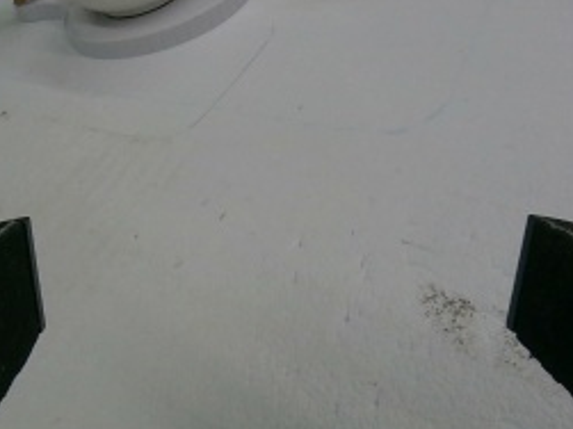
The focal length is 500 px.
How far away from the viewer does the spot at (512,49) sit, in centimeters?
about 29.2 cm
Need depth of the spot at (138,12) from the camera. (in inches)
about 14.9 in
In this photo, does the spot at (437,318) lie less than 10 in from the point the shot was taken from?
yes
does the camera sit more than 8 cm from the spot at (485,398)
yes
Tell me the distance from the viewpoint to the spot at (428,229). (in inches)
about 8.5 in
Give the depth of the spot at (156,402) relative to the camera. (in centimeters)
about 18.1 cm
